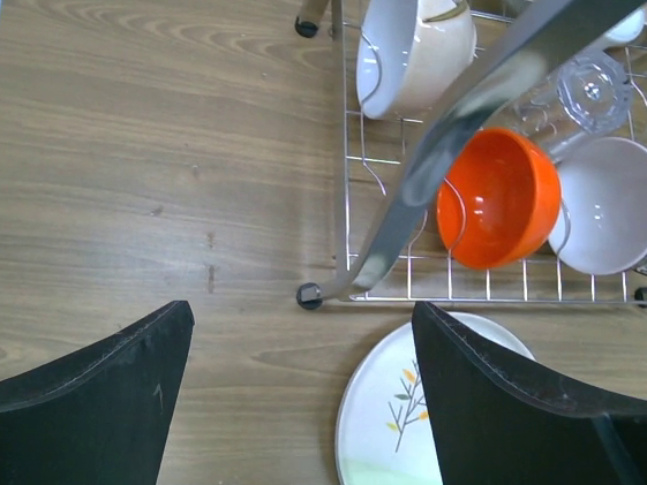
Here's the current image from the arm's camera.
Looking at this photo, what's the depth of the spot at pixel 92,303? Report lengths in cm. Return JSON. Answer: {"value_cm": 35.5}
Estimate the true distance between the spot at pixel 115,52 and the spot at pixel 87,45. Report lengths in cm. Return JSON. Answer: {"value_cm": 2.3}
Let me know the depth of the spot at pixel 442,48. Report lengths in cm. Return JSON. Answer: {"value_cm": 31.5}
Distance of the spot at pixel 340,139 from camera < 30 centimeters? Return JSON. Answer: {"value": false}
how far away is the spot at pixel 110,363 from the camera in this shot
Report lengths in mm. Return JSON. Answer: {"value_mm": 92}
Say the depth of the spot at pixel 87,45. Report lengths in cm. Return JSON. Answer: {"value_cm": 38.7}
